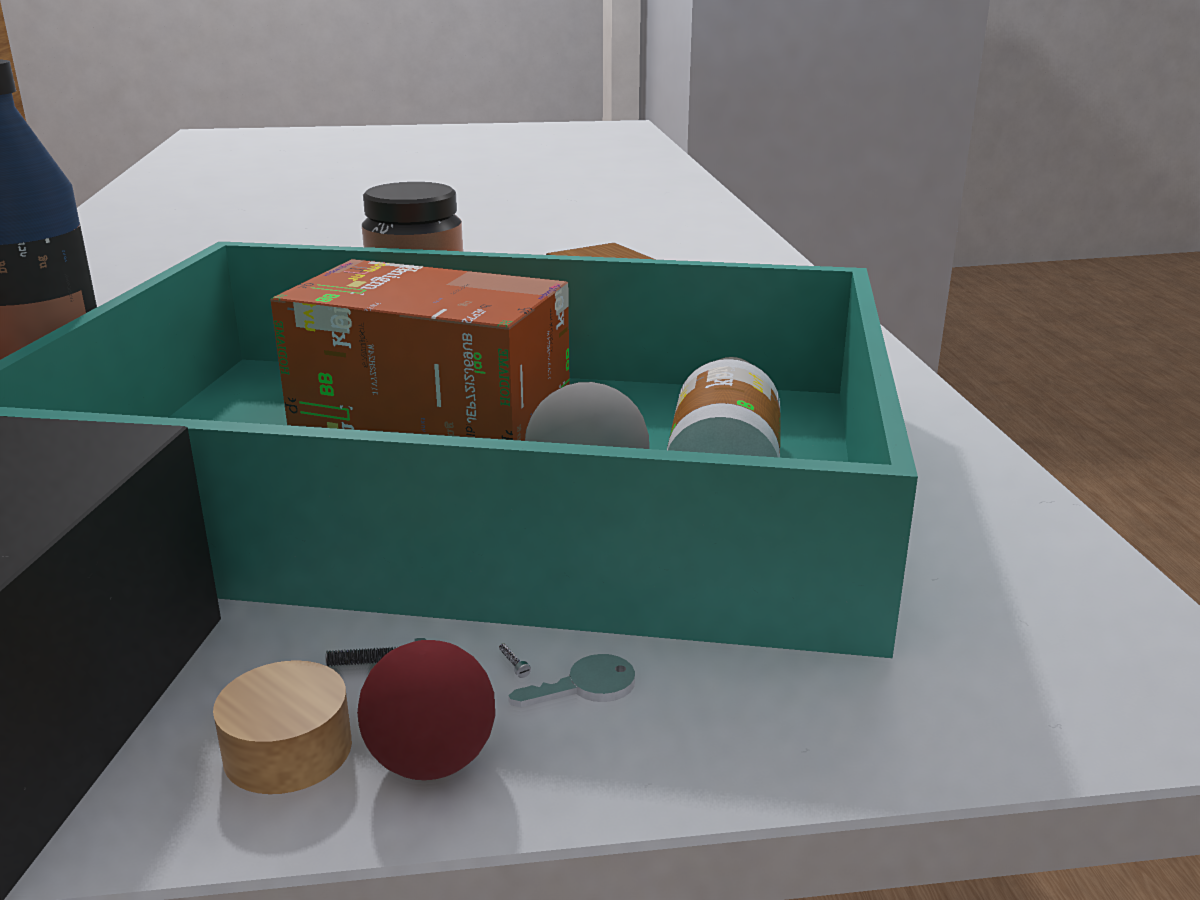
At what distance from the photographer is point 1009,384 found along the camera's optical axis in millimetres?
2474

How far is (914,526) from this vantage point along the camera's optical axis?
0.49m

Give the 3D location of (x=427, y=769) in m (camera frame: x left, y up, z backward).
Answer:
(0.052, -0.096, -0.328)

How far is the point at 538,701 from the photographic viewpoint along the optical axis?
1.243 feet

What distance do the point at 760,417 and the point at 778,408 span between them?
0.139 feet

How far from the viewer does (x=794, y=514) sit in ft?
1.26

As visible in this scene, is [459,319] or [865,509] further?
[459,319]

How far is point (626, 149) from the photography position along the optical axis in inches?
53.50

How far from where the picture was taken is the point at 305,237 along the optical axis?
37.93 inches

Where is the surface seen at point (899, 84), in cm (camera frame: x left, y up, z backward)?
(-49.1, 59.9, -179.4)

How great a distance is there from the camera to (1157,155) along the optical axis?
10.951 feet

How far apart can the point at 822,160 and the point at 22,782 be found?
1.72m

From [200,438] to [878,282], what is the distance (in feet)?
5.52

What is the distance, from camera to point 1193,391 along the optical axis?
2437 mm

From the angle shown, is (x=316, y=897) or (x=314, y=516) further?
(x=314, y=516)

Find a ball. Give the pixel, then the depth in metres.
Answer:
(426, 710), 0.323 metres

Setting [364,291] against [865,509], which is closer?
[865,509]

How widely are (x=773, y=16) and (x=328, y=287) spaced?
1.36m

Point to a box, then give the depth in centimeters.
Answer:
(420, 350), 53.5 centimeters
